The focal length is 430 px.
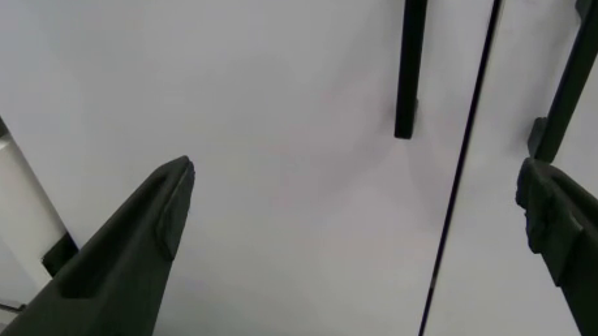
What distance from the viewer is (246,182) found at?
33.2 cm

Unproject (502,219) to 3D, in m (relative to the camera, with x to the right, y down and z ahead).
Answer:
(0.139, 0.035, 0.280)

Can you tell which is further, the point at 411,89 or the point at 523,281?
the point at 523,281

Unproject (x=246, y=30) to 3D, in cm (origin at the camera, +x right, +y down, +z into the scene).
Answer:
(-3.0, -8.0, 25.1)

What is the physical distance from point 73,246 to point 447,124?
17.55 inches

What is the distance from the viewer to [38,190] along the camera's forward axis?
45.6 cm

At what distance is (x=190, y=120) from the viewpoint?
309 millimetres

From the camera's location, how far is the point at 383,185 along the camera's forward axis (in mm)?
293

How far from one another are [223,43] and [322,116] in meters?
0.075

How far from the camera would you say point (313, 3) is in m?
0.229

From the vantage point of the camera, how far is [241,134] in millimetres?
303

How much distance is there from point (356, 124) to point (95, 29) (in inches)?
7.04

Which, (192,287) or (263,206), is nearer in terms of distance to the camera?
(263,206)

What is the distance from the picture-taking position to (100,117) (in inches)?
13.25

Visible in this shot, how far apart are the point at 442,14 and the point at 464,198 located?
0.411 ft

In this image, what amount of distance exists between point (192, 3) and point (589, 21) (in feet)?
0.667

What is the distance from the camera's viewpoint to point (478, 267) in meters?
0.314

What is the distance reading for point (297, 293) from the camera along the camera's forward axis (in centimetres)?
40.6

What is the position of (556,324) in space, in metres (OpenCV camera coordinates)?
(0.212, 0.129, 0.328)

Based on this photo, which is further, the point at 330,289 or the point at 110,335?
the point at 330,289

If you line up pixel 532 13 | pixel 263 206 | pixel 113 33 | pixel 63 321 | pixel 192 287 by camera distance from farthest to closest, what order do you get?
pixel 192 287 > pixel 263 206 > pixel 113 33 > pixel 532 13 > pixel 63 321

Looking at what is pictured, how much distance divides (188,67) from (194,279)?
248 millimetres

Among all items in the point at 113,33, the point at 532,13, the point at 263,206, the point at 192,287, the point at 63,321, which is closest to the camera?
the point at 63,321
